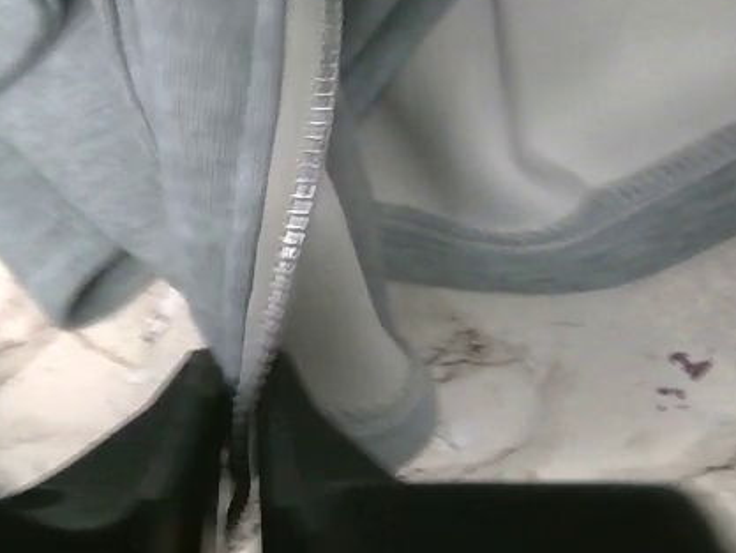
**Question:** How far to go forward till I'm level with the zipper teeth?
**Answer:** around 17 mm

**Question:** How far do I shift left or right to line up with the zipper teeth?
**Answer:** 15 mm right

